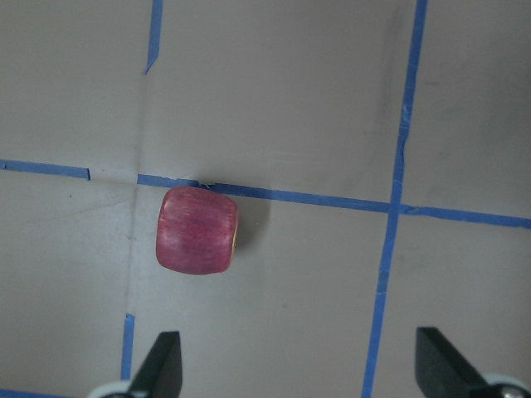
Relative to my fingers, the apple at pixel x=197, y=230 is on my left.
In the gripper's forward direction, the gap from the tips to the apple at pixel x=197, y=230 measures 6.1 in.
